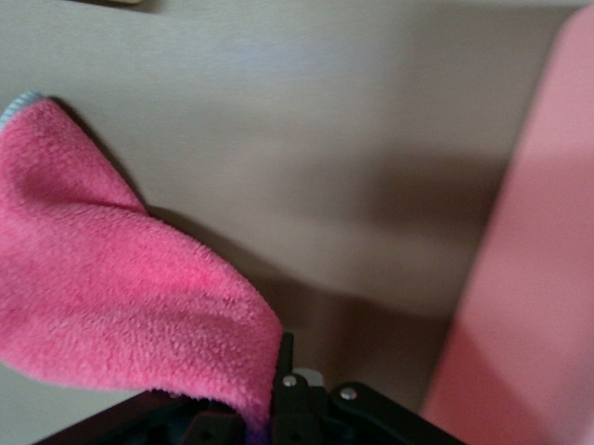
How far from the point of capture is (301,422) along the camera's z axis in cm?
9.1

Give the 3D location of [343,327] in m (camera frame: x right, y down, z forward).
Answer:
(0.024, 0.056, 0.194)

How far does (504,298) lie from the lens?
0.459ft

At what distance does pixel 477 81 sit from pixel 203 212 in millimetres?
138

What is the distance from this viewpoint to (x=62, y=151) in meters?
0.160

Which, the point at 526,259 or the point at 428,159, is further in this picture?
the point at 428,159

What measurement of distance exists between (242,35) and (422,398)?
0.210 m

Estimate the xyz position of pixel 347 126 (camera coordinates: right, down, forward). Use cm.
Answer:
(2.2, -4.4, 16.1)

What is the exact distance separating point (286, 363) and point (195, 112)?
0.383 feet

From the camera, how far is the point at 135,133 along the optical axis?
171mm

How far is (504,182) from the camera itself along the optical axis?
162 millimetres

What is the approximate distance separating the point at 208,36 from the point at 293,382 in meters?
0.143

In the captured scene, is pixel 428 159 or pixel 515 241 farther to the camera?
pixel 428 159

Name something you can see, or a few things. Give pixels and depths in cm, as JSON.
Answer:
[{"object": "cloth", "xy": [122, 315], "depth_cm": 13.9}]

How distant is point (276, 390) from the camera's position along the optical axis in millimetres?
113

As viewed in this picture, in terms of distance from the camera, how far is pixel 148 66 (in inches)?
6.33

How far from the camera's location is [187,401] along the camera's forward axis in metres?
0.107

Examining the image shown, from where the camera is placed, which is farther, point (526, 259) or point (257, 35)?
point (257, 35)
